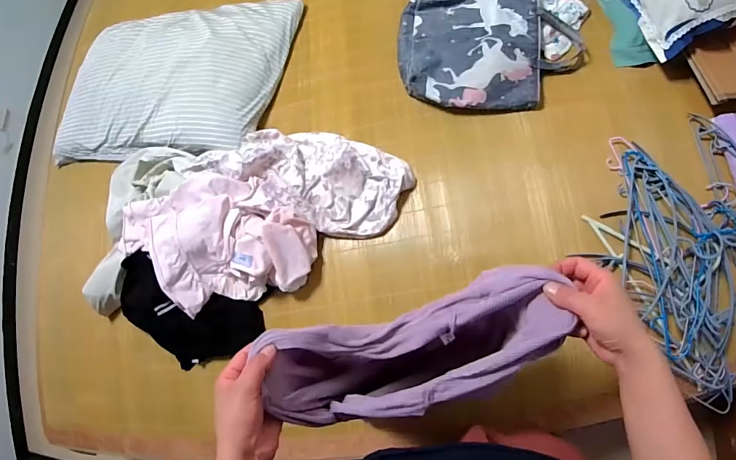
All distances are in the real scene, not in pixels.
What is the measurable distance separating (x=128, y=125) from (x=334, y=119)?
53.2cm

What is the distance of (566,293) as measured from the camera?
1.341ft

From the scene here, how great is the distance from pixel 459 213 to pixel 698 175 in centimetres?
49.8

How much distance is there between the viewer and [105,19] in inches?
48.17

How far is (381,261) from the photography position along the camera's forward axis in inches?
32.19

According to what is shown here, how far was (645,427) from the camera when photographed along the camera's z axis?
1.085ft

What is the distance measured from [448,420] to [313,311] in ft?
1.03

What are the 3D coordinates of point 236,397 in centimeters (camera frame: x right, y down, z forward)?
(-12.3, 15.0, 37.6)

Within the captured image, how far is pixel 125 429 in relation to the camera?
2.838 feet

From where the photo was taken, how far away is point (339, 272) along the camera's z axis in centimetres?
82.7

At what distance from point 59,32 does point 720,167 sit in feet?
10.08

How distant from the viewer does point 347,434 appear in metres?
0.79

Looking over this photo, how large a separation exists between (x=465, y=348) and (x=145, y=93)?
906mm

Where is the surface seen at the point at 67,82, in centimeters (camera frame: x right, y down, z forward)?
(-105.3, -49.2, 122.7)

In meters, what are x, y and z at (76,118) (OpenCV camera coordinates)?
(-0.820, -0.300, 1.024)

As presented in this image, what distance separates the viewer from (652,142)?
76.0cm

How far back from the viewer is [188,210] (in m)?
0.83

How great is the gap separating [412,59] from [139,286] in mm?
718
